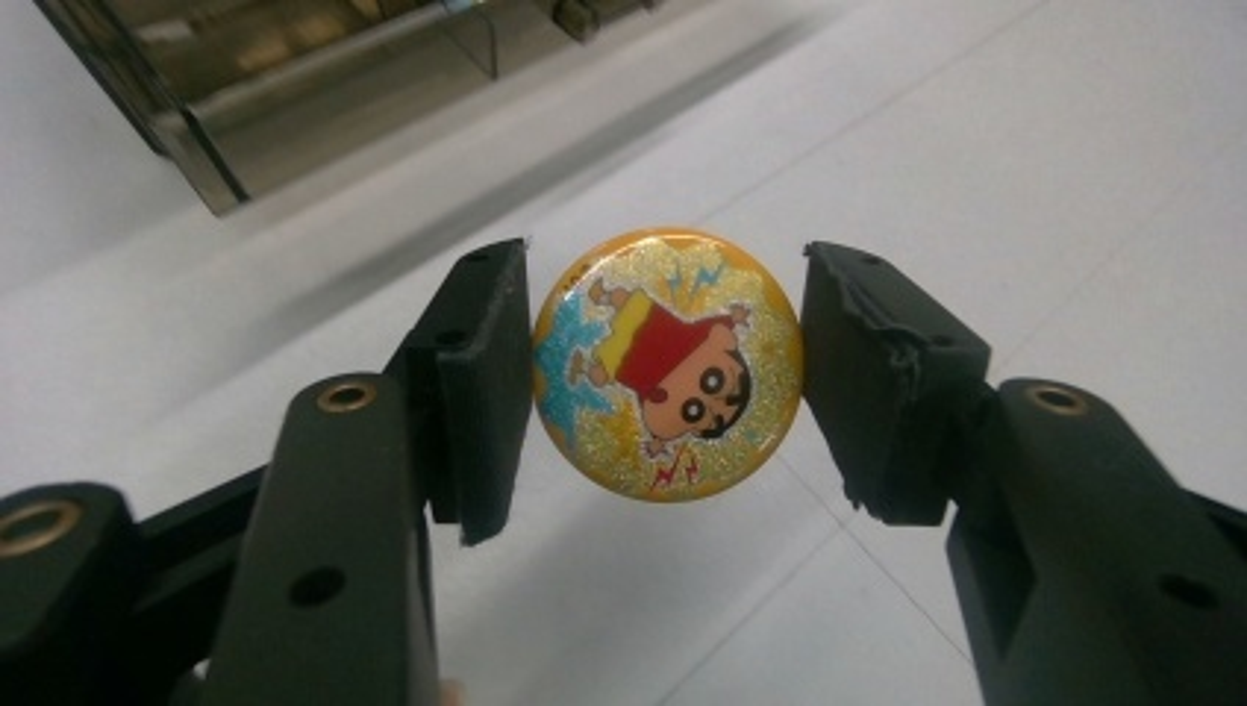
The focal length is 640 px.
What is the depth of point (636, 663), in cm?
14.2
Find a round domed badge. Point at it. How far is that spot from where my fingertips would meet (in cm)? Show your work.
Where the fingertips would meet: at (651, 325), depth ≈ 10.8 cm
Round domed badge: at (669, 330), depth ≈ 9.4 cm
Ahead = object depth - fingertip depth = 9.4 - 10.8 = -1.4 cm
Right of the fingertips ≈ 0.2 cm
Down from the fingertips ≈ 0.1 cm
Total distance = √(ahead² + right² + down²) = √((-1.4)² + 0.2² + 0.1²) = 1.4 cm
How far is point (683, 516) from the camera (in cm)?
15.9
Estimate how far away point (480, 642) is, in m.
0.14
